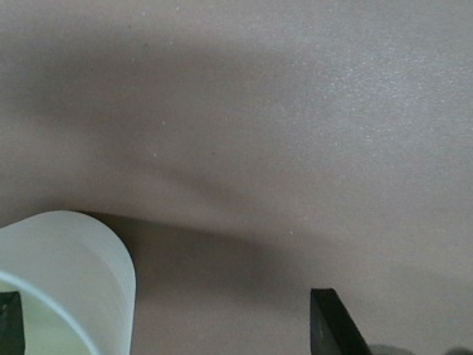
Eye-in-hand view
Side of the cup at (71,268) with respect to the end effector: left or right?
Should be left.
